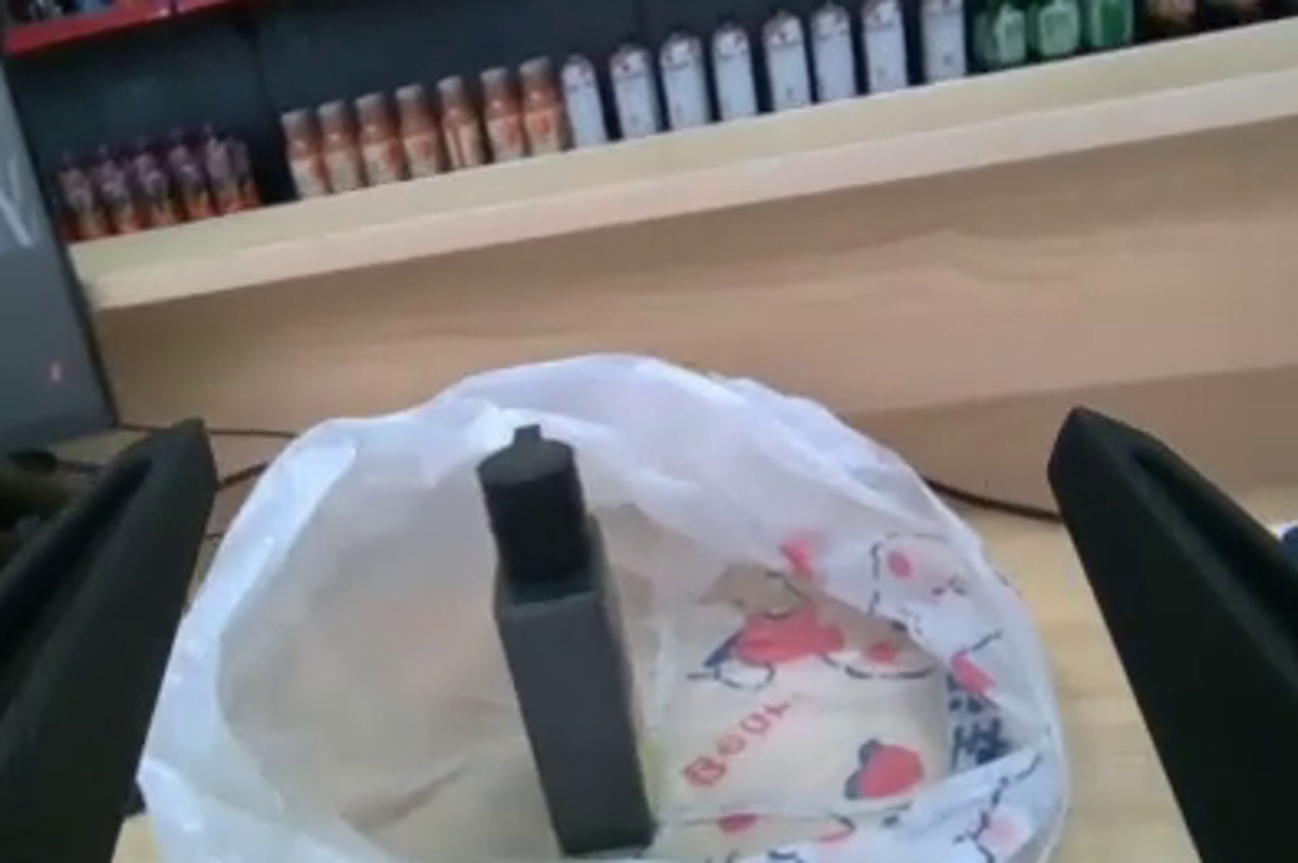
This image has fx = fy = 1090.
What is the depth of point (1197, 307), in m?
0.58
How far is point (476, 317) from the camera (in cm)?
65.4
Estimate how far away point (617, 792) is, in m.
0.36
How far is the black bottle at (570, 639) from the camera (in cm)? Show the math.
Real size ≈ 3.7 cm
Opposite edges: (506, 654), (622, 628)
Size in the image = √((622 − 506)² + (654 − 628)²) = 119 px
Distance = focal length × real size ÷ size in the image = 1090 × 3.7 ÷ 119 = 33.9 cm
